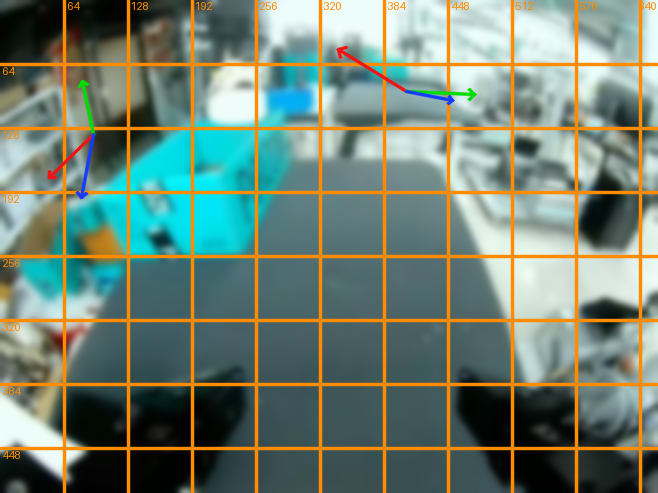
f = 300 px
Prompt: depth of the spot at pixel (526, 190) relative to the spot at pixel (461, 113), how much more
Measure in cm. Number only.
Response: 39.3

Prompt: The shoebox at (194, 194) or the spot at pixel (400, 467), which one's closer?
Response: spot at pixel (400, 467)

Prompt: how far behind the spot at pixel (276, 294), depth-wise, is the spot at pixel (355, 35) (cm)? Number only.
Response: 310.5

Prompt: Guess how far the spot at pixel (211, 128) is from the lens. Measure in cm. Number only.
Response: 74.2

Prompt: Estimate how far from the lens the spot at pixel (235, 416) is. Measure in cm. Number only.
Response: 9.0

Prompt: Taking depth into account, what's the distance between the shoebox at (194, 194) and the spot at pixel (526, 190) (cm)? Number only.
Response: 208.3

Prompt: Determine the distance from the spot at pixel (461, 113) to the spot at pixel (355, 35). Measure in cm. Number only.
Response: 324.8

